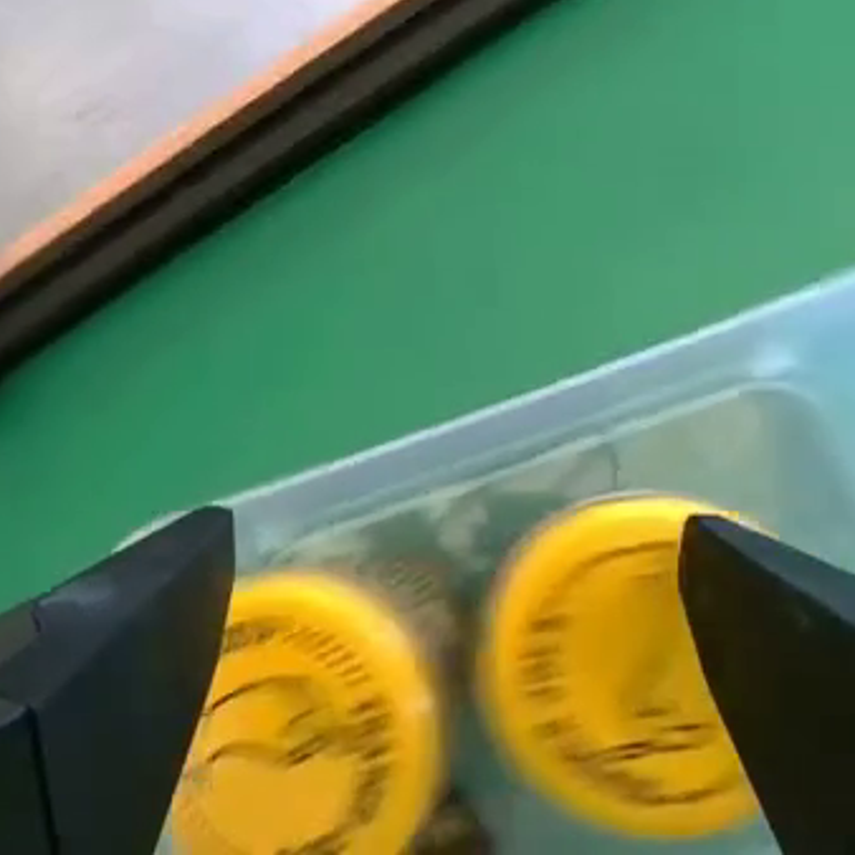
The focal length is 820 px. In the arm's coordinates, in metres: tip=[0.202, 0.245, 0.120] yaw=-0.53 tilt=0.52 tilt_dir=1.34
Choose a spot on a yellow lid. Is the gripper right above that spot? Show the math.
Yellow lid: pixel (595, 694)
Where the gripper would land: (493, 539)
Error right in the picture ≈ 0.019 m
Error up in the picture ≈ -0.020 m
Picture right, in the arm's axes = (cos(yaw), sin(yaw)) = (cos(-0.53), sin(-0.53)) = (0.863, -0.506)
Picture up, in the arm's axes = (-sin(yaw), cos(yaw)) = (0.506, 0.863)
Move = error right × picture right + error up × picture up = 0.019 × (0.863, -0.506) + (-0.020) × (0.506, 0.863) = (0.006, -0.027) m
Goal = tip + move = (0.202, 0.245) + (0.006, -0.027) = (0.208, 0.218) m
Length of the move = √(0.006² + (-0.027)²) = 0.028 m
Lined up (within 0.02 m)? 0.028 ≥ 0.02, so no
